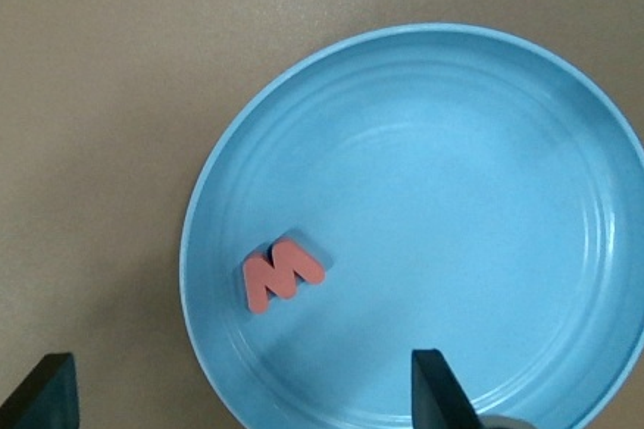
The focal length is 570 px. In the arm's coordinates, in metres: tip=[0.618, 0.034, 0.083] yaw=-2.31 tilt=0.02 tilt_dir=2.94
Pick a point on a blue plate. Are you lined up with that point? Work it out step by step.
Blue plate: at (466, 185)
Spot straight below the gripper: (253, 268)
Offset right in the picture: about 0.093 m
Offset up in the picture: about 0.033 m
Picture right, in the arm's axes = (cos(yaw), sin(yaw)) = (cos(-2.31), sin(-2.31)) = (-0.674, -0.739)
Picture up, in the arm's axes = (-sin(yaw), cos(yaw)) = (0.739, -0.674)
Move = offset right * picture right + offset up * picture up = 0.093 * (-0.674, -0.739) + 0.033 * (0.739, -0.674) = (-0.038, -0.091) m
Goal = tip + move = (0.618, 0.034) + (-0.038, -0.091) = (0.580, -0.057) m
Distance to move = sqrt((-0.038)^2 + (-0.091)^2) = 0.099 m
Lined up (within 0.02 m)? 0.099 >= 0.02, so no
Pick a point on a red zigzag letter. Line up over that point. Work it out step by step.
Red zigzag letter: at (290, 260)
Spot straight below the gripper: (253, 268)
Offset right in the picture: about 0.016 m
Offset up in the picture: about 0.003 m
Picture right, in the arm's axes = (cos(yaw), sin(yaw)) = (cos(-2.31), sin(-2.31)) = (-0.674, -0.739)
Picture up, in the arm's axes = (-sin(yaw), cos(yaw)) = (0.739, -0.674)
Move = offset right * picture right + offset up * picture up = 0.016 * (-0.674, -0.739) + 0.003 * (0.739, -0.674) = (-0.009, -0.014) m
Goal = tip + move = (0.618, 0.034) + (-0.009, -0.014) = (0.609, 0.020) m
Distance to move = sqrt((-0.009)^2 + (-0.014)^2) = 0.017 m
Lined up already (within 0.02 m)? 0.017 < 0.02, so yes
